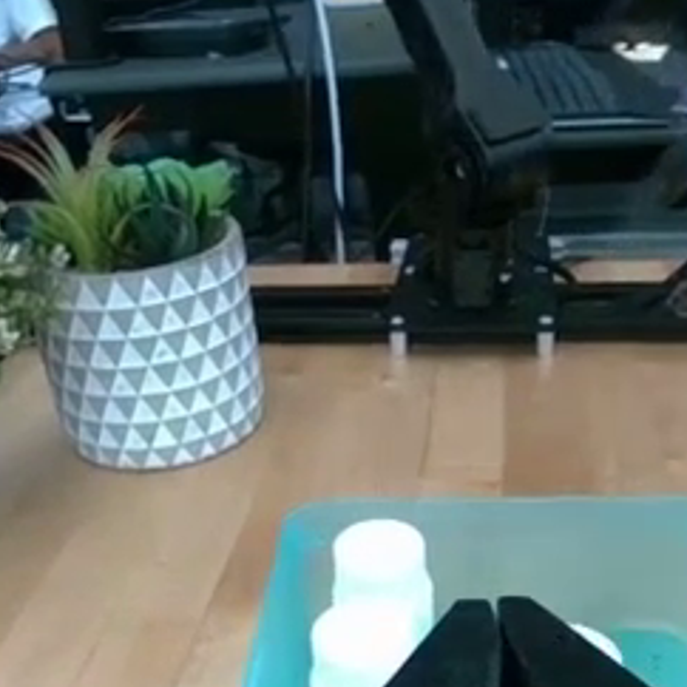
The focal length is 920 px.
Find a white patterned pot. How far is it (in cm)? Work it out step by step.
Position in the image: (154, 370)
Opposite edges: (51, 386), (254, 332)
Apparent span = sqrt((254 - 51)**2 + (386 - 332)**2) = 210 px
True span ~ 12.5 cm
Distance from the camera = focal length * true span / apparent span = 920 * 12.5 / 210 = 54.8 cm
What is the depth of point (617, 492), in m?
0.52
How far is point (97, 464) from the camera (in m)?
0.57
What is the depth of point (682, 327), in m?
0.68
